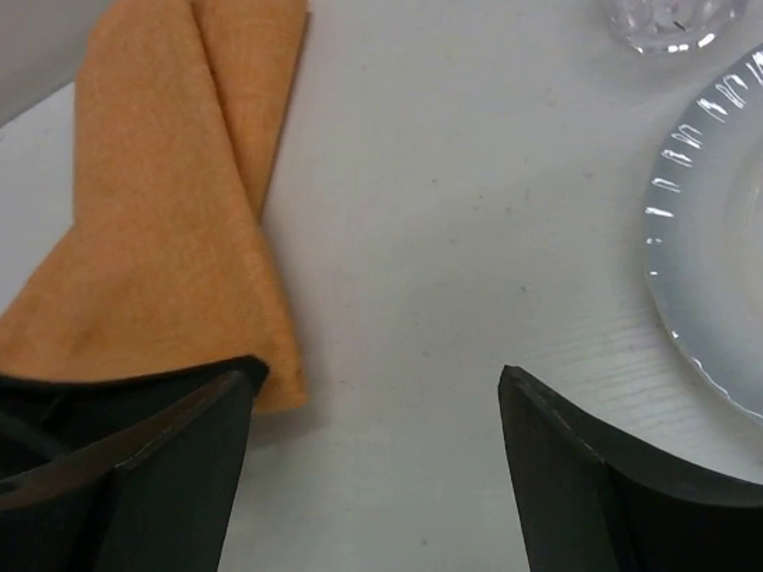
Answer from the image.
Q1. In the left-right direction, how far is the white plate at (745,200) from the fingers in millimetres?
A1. 157 mm to the right.

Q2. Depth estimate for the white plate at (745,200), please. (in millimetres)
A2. 238 mm.

